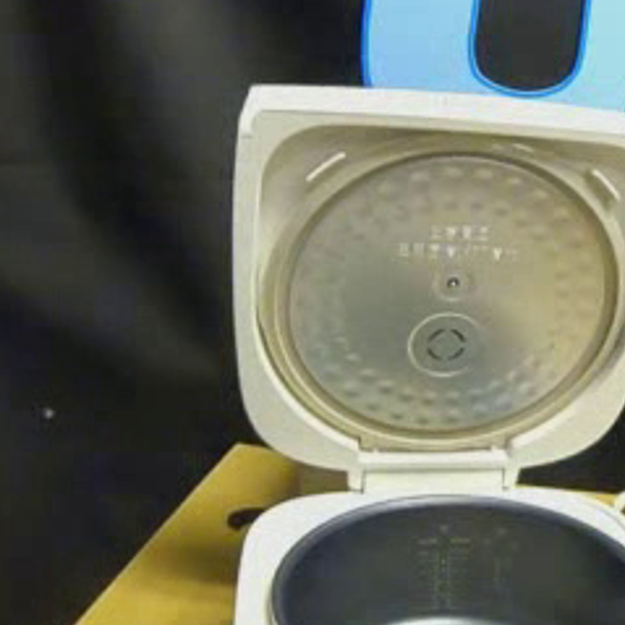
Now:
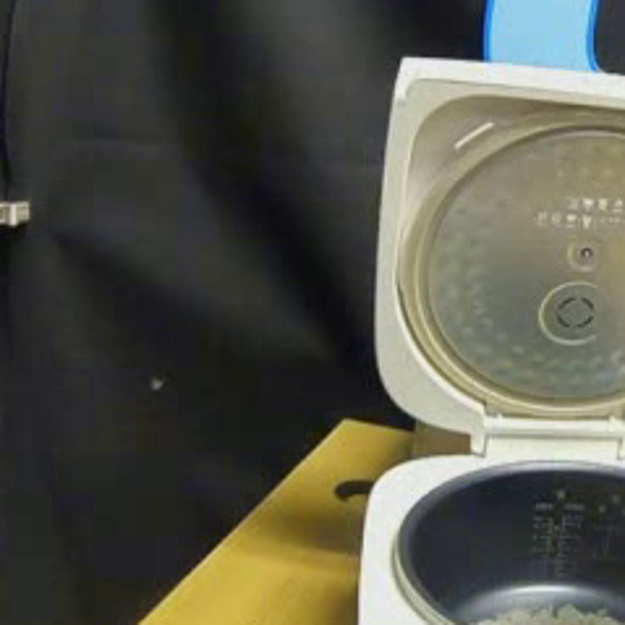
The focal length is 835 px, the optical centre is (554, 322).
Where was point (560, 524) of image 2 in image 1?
[447, 558]
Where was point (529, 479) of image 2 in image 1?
[410, 515]
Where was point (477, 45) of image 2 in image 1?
[352, 56]
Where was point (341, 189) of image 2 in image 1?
[219, 208]
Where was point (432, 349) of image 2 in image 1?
[298, 386]
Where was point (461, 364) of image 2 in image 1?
[330, 401]
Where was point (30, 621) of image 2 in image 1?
out of view
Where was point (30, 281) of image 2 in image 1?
out of view
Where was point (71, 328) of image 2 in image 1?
out of view
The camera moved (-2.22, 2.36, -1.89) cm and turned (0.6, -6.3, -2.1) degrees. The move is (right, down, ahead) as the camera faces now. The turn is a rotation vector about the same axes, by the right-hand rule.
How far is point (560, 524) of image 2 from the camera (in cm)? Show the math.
Match in image 1: (447, 558)
Lens distortion: too large to triangulate
Depth: about 51.8 cm
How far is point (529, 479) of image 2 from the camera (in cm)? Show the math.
Match in image 1: (410, 515)
Lens distortion: too large to triangulate
Depth: about 50.1 cm
